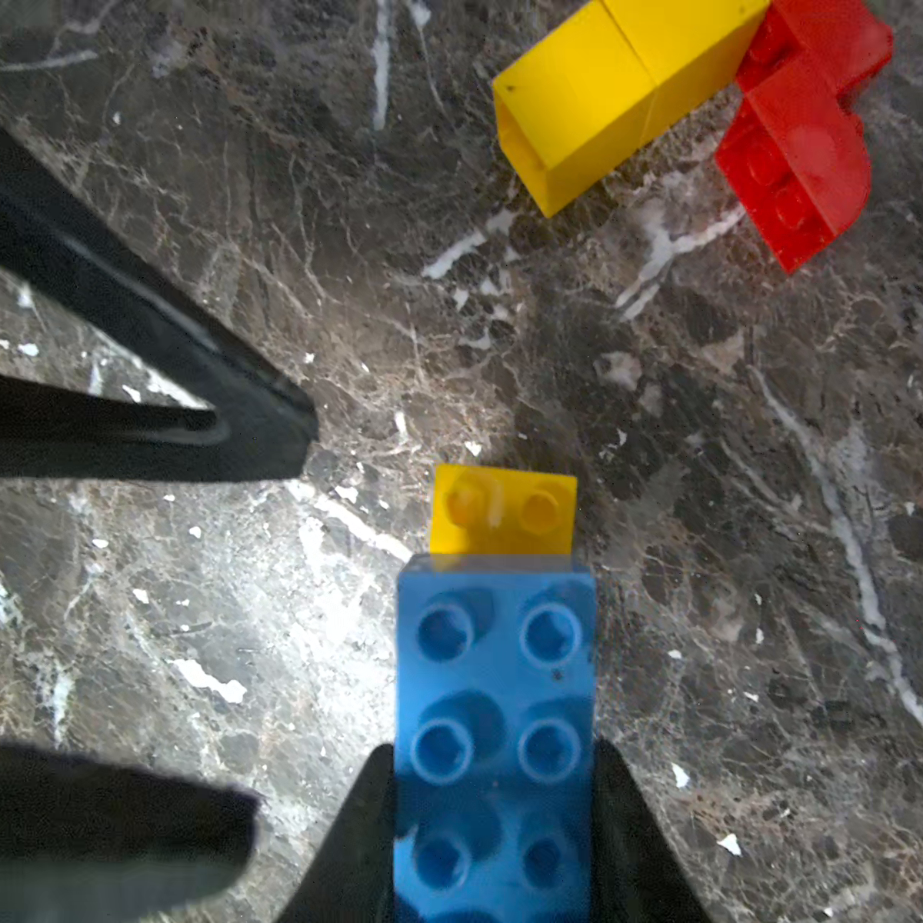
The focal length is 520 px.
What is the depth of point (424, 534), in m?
0.195
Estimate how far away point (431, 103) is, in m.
0.192
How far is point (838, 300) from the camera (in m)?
0.178
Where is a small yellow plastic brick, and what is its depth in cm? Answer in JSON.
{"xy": [499, 511], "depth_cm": 11.4}
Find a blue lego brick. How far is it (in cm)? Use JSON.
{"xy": [494, 636], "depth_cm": 8.0}
